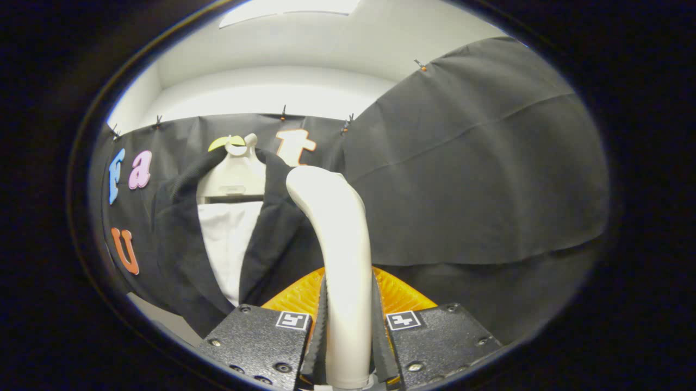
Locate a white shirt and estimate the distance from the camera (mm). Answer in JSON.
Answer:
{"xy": [228, 244], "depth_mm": 201}

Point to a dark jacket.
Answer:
(182, 244)

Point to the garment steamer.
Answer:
(336, 239)

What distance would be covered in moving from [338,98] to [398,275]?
1184 millimetres

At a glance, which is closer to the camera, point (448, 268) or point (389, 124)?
point (448, 268)

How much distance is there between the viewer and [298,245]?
23.0 centimetres

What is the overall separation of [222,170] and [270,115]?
2.360 feet

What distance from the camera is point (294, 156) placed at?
2.598ft

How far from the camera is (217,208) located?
211mm

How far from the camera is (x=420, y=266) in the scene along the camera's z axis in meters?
0.464

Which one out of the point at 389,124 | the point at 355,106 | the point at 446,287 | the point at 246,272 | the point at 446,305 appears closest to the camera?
the point at 446,305

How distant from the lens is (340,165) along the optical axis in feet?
2.988

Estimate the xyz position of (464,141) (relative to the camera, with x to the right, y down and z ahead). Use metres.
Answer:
(0.274, -0.160, 0.344)

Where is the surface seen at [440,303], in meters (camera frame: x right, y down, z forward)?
(0.263, 0.361, 0.379)

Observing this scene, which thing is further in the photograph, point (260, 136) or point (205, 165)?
point (260, 136)

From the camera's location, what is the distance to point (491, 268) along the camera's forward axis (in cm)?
28.7

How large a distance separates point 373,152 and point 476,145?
402 mm

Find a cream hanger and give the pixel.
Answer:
[234, 174]

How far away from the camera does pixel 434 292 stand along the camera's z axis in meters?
0.409

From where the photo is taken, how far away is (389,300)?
0.083 m

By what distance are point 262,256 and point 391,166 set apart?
49.4 centimetres
